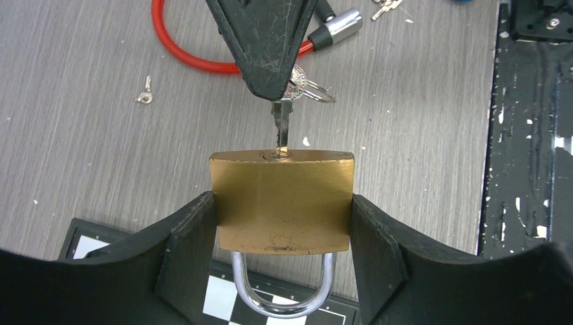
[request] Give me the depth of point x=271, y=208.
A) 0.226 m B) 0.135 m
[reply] B) 0.135 m
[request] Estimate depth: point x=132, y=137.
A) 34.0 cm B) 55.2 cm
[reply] A) 34.0 cm
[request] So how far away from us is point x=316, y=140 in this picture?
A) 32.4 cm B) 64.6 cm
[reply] A) 32.4 cm
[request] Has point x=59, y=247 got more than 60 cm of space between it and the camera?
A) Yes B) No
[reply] B) No
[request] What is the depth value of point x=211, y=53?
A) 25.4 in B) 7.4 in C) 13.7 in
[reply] C) 13.7 in
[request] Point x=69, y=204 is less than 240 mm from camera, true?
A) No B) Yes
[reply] A) No
